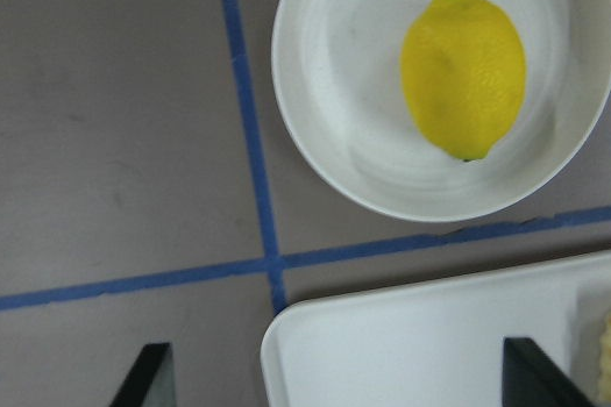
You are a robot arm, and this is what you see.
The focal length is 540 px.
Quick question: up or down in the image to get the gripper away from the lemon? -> down
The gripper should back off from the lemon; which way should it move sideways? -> left
